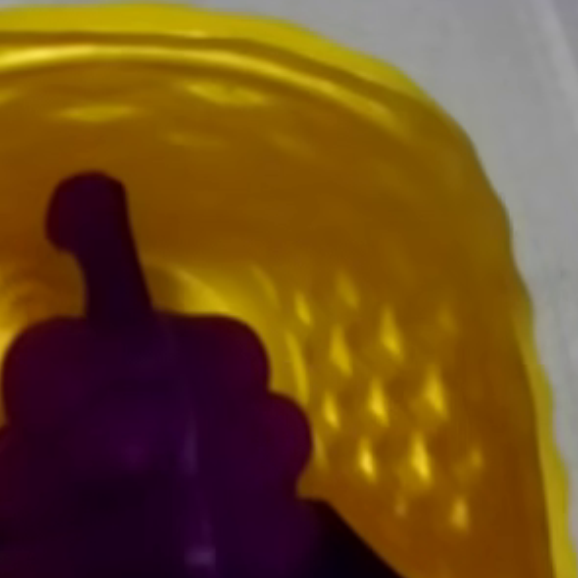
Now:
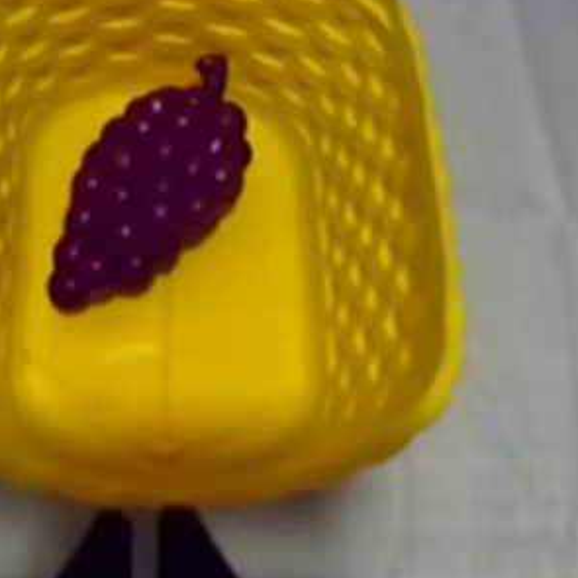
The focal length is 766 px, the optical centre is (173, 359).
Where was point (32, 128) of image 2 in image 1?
out of view
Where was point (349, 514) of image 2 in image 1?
out of view
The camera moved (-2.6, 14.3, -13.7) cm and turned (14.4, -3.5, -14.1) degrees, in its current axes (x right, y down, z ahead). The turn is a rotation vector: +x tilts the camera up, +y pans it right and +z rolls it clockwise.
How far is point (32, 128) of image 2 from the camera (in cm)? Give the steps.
Match in image 1: out of view, so can't triangulate
Depth by eye ≈ 34.0 cm
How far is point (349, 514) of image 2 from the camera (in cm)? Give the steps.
Match in image 1: out of view, so can't triangulate
Depth by eye ≈ 31.3 cm
